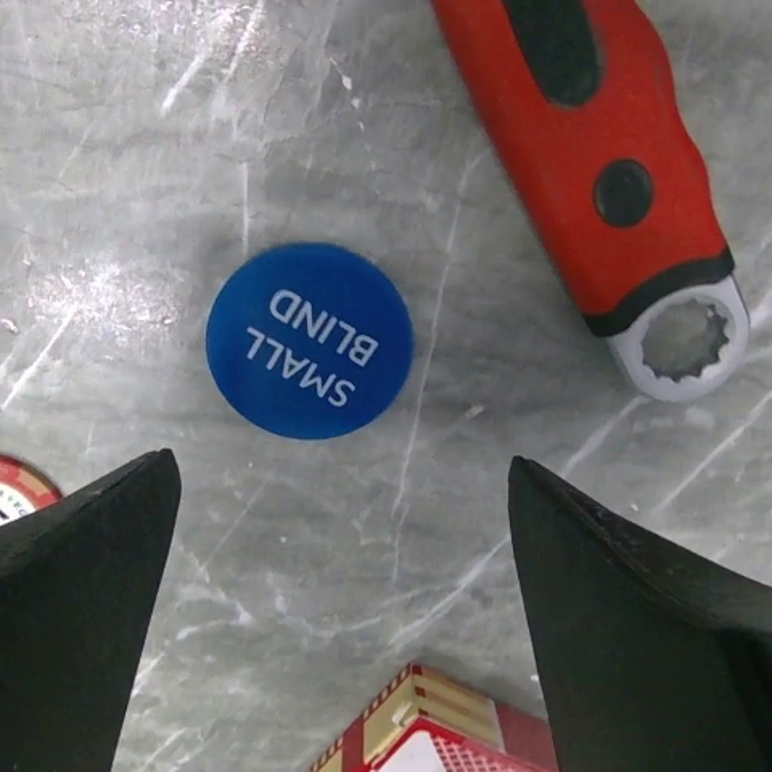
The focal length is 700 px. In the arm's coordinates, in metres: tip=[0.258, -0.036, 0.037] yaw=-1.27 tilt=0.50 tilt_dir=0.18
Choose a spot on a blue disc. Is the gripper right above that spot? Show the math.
Blue disc: pixel (311, 325)
Spot straight below the gripper: (337, 419)
Gap right in the picture: about -0.006 m
Gap up in the picture: about 0.025 m
Picture right, in the arm's axes = (cos(yaw), sin(yaw)) = (cos(-1.27), sin(-1.27)) = (0.296, -0.955)
Picture up, in the arm's axes = (-sin(yaw), cos(yaw)) = (0.955, 0.296)
Move = gap right * picture right + gap up * picture up = -0.006 * (0.296, -0.955) + 0.025 * (0.955, 0.296) = (0.022, 0.013) m
Goal = tip + move = (0.258, -0.036) + (0.022, 0.013) = (0.280, -0.023) m
Distance to move = sqrt(0.022^2 + 0.013^2) = 0.026 m
Lined up (within 0.02 m)? 0.026 >= 0.02, so no
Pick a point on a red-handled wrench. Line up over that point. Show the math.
Red-handled wrench: pixel (562, 60)
Spot straight below the gripper: (337, 419)
Gap right in the picture: about 0.043 m
Gap up in the picture: about 0.081 m
Picture right, in the arm's axes = (cos(yaw), sin(yaw)) = (cos(-1.27), sin(-1.27)) = (0.296, -0.955)
Picture up, in the arm's axes = (-sin(yaw), cos(yaw)) = (0.955, 0.296)
Move = gap right * picture right + gap up * picture up = 0.043 * (0.296, -0.955) + 0.081 * (0.955, 0.296) = (0.090, -0.017) m
Goal = tip + move = (0.258, -0.036) + (0.090, -0.017) = (0.348, -0.053) m
Distance to move = sqrt(0.090^2 + (-0.017)^2) = 0.092 m
Lined up already (within 0.02 m)? 0.092 >= 0.02, so no
